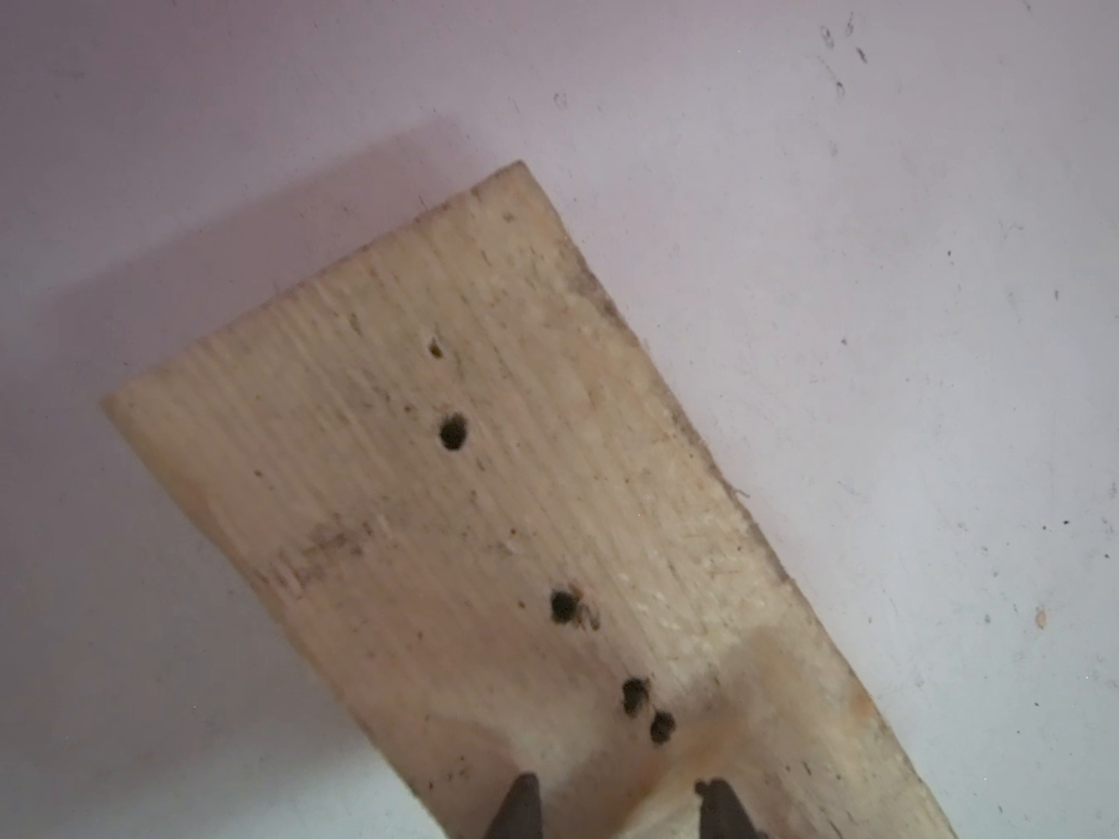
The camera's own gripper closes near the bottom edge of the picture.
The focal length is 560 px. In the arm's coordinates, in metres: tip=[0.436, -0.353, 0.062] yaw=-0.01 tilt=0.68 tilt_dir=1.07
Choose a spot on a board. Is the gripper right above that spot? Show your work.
Board: pixel (419, 486)
Where the gripper would land: (597, 788)
Gap right in the image ≈ -0.034 m
Gap up in the image ≈ 0.052 m
Image right, in the arm's axes = (cos(yaw), sin(yaw)) = (cos(-0.01), sin(-0.01)) = (1.000, -0.010)
Image up, in the arm's axes = (-sin(yaw), cos(yaw)) = (0.010, 1.000)
Move = gap right × image right + gap up × image up = -0.034 × (1.000, -0.010) + 0.052 × (0.010, 1.000) = (-0.033, 0.052) m
New position = tip + move = (0.436, -0.353) + (-0.033, 0.052) = (0.403, -0.301) m
Length of the move = √((-0.033)² + 0.052²) = 0.062 m
Lined up (within 0.02 m)? 0.062 ≥ 0.02, so no
